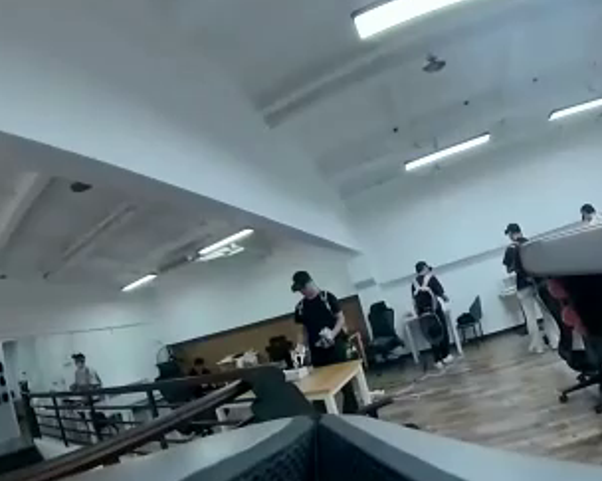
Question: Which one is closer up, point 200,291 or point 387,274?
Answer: Point 387,274.

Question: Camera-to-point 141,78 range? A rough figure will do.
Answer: 1.6m.

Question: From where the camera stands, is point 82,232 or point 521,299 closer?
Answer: Point 521,299.

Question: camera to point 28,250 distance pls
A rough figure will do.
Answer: 4.3m.

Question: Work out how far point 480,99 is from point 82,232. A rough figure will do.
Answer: 6.6m.

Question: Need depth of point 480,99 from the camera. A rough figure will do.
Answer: 3.7m.

